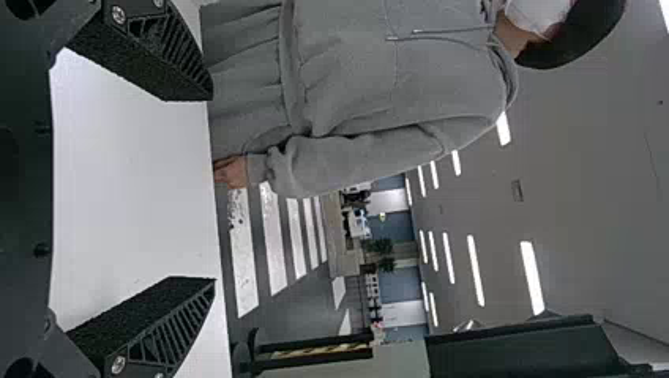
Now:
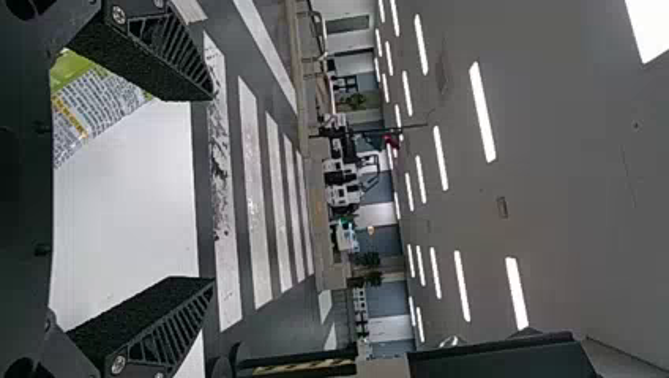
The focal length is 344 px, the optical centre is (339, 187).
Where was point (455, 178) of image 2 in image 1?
[467, 163]
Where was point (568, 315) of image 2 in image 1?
[586, 298]
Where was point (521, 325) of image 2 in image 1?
[537, 308]
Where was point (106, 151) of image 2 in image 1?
[127, 137]
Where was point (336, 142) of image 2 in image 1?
hidden
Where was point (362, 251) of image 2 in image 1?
[374, 237]
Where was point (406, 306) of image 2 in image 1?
[419, 291]
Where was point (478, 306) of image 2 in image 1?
[492, 290]
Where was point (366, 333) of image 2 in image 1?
[380, 318]
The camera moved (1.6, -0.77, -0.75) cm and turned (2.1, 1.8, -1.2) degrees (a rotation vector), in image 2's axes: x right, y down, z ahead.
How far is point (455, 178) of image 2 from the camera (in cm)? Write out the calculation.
In image 1: (467, 163)
Lens distortion: small
Corrected for the turn = (467, 163) rotated by (-2.1, -1.8, 1.2) degrees = (455, 178)
Shift in x = 455 - 455 = 0 px, too small to triangulate
Estimated depth ≈ 591.1 cm
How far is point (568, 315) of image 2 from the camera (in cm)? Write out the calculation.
In image 1: (586, 298)
Lens distortion: small
Corrected for the turn = (586, 298) rotated by (-2.1, -1.8, 1.2) degrees = (571, 315)
Shift in x = 571 - 568 = 3 px, too small to triangulate
Estimated depth ≈ 291.5 cm
